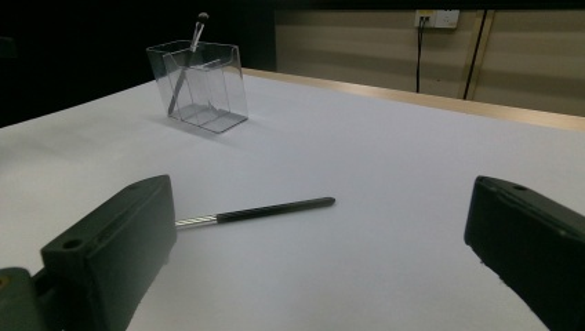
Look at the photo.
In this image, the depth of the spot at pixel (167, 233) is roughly 8 cm.
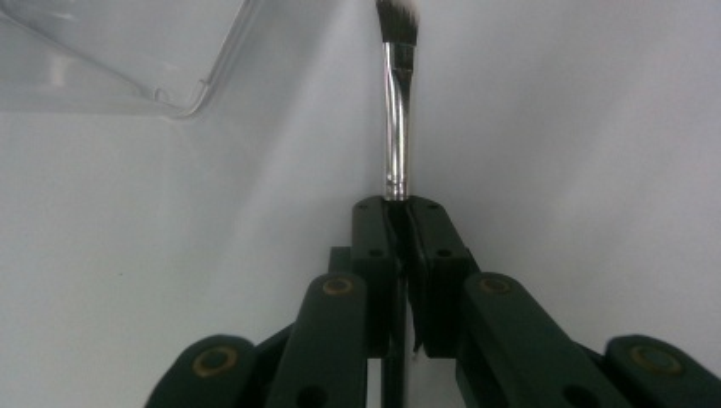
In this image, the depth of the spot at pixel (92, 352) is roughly 11 cm.
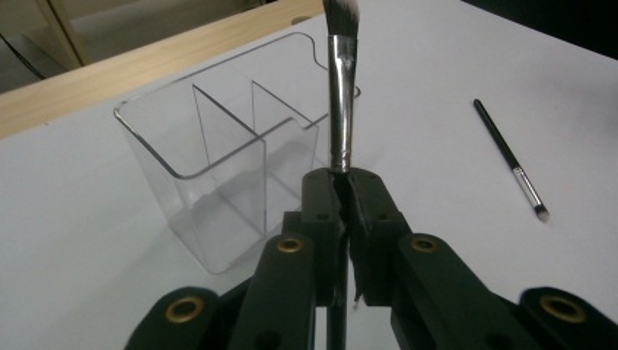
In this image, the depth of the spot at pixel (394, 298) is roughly 8 cm.
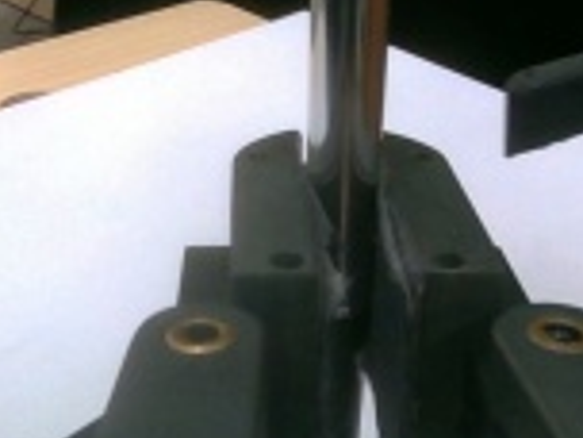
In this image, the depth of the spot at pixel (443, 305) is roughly 7 cm.
